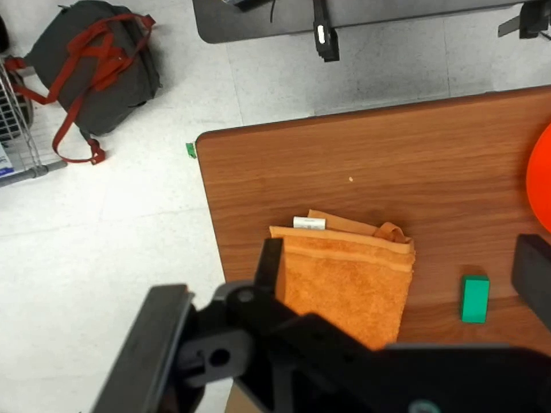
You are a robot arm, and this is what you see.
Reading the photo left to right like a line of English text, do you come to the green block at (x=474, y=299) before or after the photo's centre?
after
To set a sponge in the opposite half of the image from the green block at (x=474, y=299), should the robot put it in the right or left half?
left
